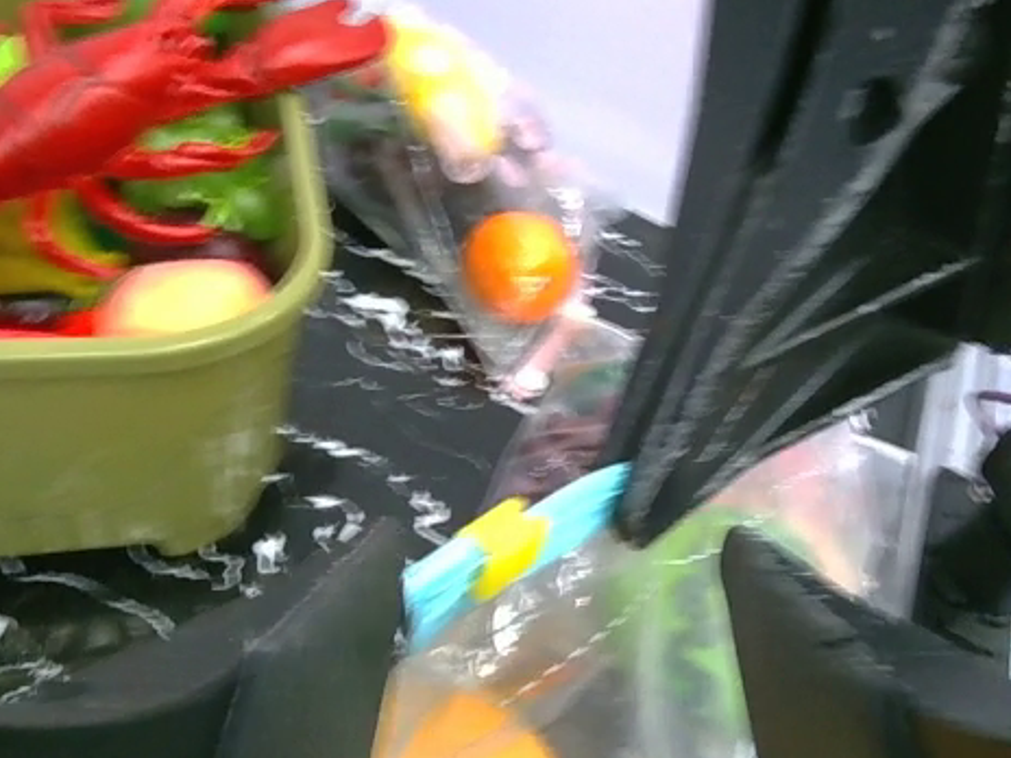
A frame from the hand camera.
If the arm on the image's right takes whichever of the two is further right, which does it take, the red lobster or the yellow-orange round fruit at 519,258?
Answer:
The yellow-orange round fruit
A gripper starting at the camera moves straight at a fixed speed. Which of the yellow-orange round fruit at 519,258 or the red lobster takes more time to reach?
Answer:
The yellow-orange round fruit
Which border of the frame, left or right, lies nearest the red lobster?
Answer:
Left
